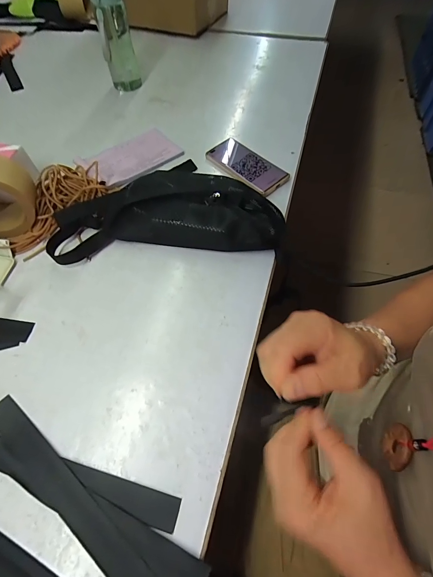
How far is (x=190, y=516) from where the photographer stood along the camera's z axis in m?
0.308

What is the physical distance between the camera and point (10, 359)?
39.7 centimetres

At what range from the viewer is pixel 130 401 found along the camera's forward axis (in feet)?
1.207

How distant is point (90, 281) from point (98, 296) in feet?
0.100

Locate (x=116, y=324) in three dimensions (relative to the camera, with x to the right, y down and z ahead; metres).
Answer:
(-0.144, 0.052, 0.425)

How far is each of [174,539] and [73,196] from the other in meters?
0.526

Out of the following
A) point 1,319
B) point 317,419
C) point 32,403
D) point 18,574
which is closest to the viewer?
point 317,419

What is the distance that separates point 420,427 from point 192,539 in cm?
24.4

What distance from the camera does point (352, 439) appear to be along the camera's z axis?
1.098 ft

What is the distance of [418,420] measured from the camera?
0.797 ft

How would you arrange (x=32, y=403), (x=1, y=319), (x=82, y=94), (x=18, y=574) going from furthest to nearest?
(x=82, y=94) > (x=1, y=319) > (x=32, y=403) > (x=18, y=574)

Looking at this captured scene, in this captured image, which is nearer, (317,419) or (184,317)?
(317,419)

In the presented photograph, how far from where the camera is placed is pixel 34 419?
0.358 metres

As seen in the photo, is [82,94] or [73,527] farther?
[82,94]

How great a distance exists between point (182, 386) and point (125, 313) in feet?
0.458

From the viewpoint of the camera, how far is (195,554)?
0.956 feet

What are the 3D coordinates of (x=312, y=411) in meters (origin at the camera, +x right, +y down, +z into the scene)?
(0.079, 0.102, 0.242)

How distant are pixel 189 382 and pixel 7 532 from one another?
23.5cm

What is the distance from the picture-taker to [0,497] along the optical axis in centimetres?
31.8

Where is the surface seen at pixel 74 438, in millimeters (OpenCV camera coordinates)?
(-168, 177, 347)

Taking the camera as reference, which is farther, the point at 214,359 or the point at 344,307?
the point at 344,307

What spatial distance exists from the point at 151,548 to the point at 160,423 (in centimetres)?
11.4

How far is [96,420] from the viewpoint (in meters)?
0.359
